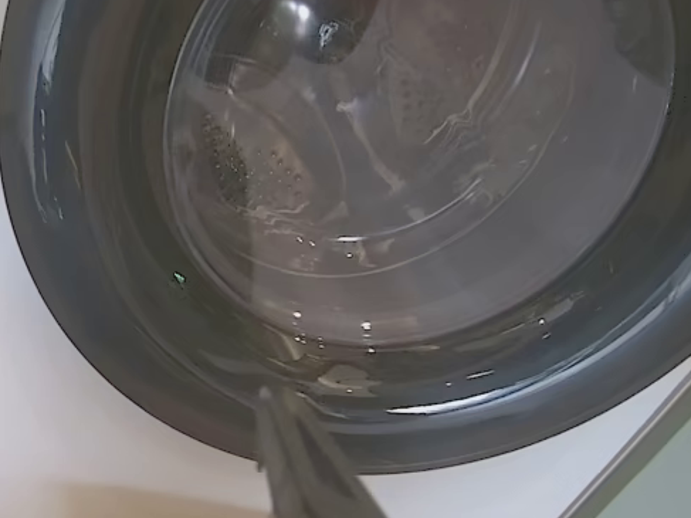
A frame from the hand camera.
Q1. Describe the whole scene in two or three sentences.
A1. The view shows a round, front-loading washer or dryer door with a wide, glossy dark rim set against a white surface. Through the clear glass in the middle, parts of a drum with small holes can be seen, along with bright reflections. A dark, narrow gripper tip reaches in from the bottom edge near the rim.

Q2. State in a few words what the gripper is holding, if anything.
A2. Nothing that can be seen.

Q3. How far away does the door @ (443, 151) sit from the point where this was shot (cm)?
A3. 50.1

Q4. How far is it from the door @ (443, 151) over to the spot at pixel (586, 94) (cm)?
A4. 8.6

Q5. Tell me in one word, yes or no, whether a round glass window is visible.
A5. Yes

